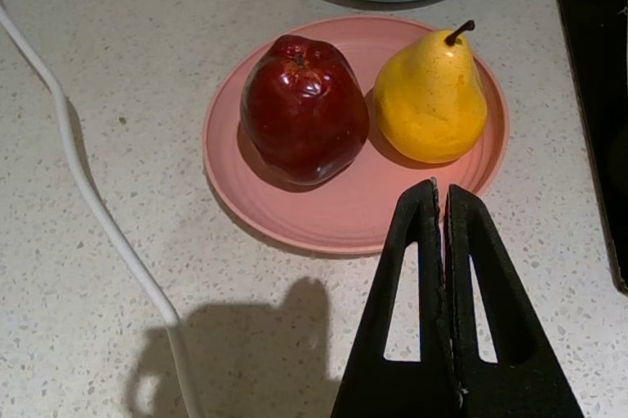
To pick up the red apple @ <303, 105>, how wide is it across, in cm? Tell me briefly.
To grasp the red apple @ <303, 105>, the gripper must open about 6.9 cm.
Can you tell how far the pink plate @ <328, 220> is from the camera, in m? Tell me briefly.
The pink plate @ <328, 220> lies at roughly 0.331 m from the camera.
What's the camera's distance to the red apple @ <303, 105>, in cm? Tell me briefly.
Seen from the camera, the red apple @ <303, 105> lies at a depth of 28.1 cm.
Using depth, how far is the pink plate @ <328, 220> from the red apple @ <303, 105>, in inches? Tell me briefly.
Straight-line distance, the pink plate @ <328, 220> to the red apple @ <303, 105>: 3.1 in.
